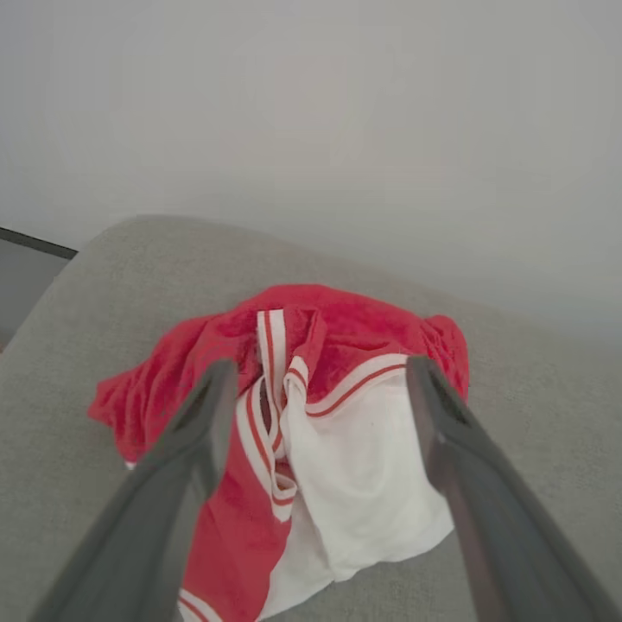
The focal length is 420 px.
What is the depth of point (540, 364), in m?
0.359
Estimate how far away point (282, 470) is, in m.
0.211
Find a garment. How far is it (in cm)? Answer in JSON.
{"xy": [324, 506], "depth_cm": 20.6}
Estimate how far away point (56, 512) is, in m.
0.240
